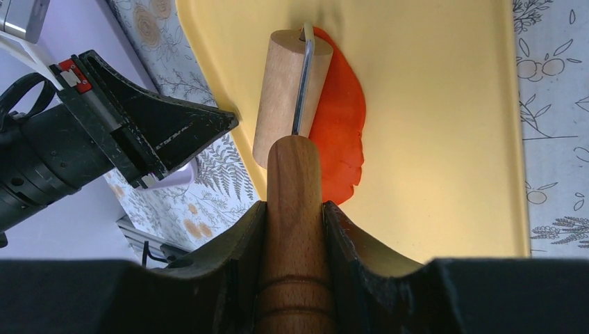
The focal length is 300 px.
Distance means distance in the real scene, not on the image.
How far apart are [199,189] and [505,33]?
36.0 centimetres

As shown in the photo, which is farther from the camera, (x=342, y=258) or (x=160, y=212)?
(x=160, y=212)

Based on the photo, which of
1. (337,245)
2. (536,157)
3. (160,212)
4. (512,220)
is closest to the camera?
(337,245)

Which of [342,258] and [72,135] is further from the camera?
[72,135]

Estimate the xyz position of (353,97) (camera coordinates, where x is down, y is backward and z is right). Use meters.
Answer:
(-0.049, -0.205, 0.039)

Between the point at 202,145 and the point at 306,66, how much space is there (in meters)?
0.129

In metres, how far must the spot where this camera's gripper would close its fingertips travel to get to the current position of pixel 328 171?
0.094

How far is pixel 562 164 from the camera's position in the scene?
16.1cm

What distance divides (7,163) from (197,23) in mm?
170

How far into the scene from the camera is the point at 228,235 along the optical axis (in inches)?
3.86

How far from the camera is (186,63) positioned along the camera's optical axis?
29.1 centimetres

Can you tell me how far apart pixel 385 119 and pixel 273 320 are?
15.3cm

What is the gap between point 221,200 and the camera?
0.386 metres

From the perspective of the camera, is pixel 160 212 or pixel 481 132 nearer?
pixel 481 132

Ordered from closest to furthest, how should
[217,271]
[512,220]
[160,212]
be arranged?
[217,271] → [512,220] → [160,212]

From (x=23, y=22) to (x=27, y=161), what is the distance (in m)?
0.084

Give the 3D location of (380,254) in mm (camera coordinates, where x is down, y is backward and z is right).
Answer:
(23, -81, 23)

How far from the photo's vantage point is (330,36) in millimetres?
196

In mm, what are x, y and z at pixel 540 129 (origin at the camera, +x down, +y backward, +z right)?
(-22, -159, 130)

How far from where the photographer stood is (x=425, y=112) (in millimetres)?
186

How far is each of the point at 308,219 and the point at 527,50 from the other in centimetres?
13.6

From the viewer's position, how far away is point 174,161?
9.57 inches

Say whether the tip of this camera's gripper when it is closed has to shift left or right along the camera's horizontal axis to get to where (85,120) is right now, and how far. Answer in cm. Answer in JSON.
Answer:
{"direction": "left", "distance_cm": 13.7}

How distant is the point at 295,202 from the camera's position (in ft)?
0.407

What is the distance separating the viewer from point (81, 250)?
26.53 inches

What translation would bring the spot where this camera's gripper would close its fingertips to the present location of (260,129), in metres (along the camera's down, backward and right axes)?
(-0.047, -0.063, -0.025)

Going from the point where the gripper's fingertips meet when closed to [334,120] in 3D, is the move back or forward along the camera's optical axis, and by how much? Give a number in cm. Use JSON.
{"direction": "forward", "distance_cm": 6.6}
